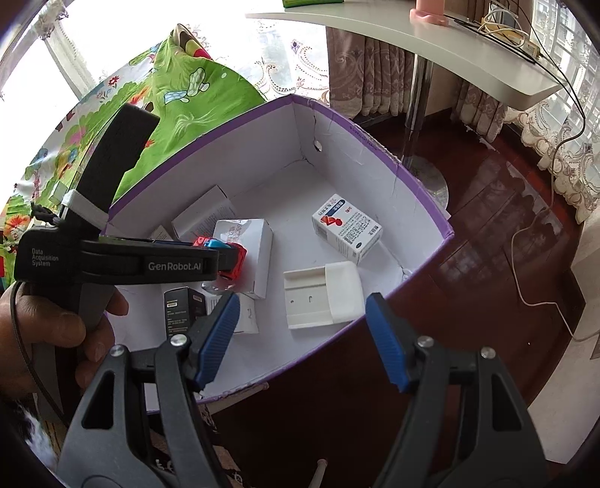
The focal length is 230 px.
Does the spot at x=223, y=92 or the spot at x=209, y=340 sit farther from the camera? spot at x=223, y=92
Does the spot at x=434, y=235 or the spot at x=147, y=355 sit farther from the camera? spot at x=434, y=235
Does the spot at x=363, y=140 or the spot at x=492, y=173 sit farther from the camera? spot at x=492, y=173
Please tell me the depth of the spot at x=249, y=99 as seen from the camera. (Unit: mm) Roughly is fine. 263
